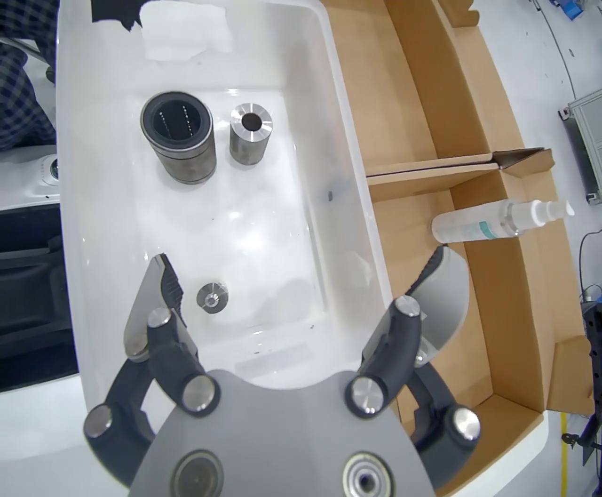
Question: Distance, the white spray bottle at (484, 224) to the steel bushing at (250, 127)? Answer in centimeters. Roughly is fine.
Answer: About 26 centimetres

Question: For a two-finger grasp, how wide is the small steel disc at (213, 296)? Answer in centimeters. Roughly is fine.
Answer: About 3 centimetres

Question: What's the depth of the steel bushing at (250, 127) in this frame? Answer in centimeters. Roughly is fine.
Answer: About 21 centimetres

